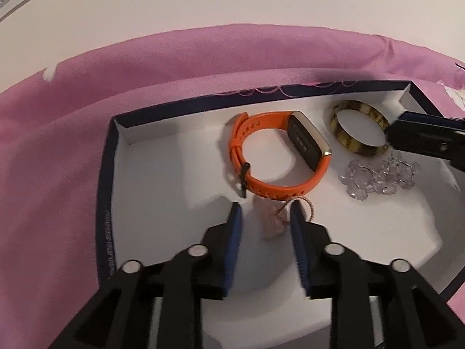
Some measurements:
[request] Tell me how wide the orange watch is.
(a) 13 centimeters
(b) 6 centimeters
[reply] (b)
[request] For this image, determine the depth of the orange watch.
(a) 4 centimeters
(b) 15 centimeters
(c) 29 centimeters
(d) 8 centimeters
[reply] (b)
